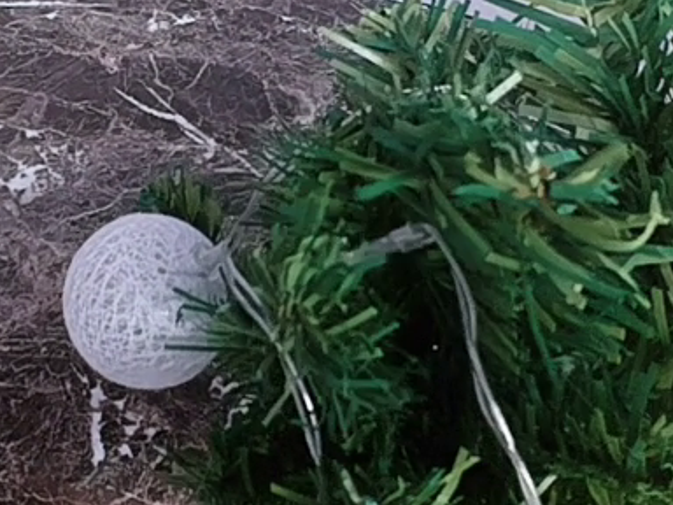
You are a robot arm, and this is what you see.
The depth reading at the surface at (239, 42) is 45 centimetres.
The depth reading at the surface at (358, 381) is 10 centimetres.
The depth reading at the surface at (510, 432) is 10 centimetres.
